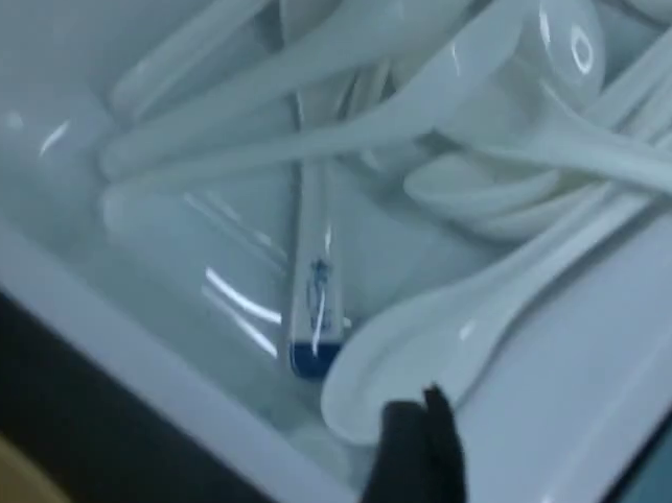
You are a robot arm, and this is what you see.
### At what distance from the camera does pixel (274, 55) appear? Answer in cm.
Somewhere near 32.5 cm.

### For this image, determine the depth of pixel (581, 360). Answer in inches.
Close to 11.2 in.

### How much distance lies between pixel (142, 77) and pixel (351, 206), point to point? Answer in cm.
roughly 8.5 cm

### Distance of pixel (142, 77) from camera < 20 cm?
No

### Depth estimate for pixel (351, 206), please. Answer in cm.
About 33.6 cm from the camera.

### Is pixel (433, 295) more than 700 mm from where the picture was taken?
No

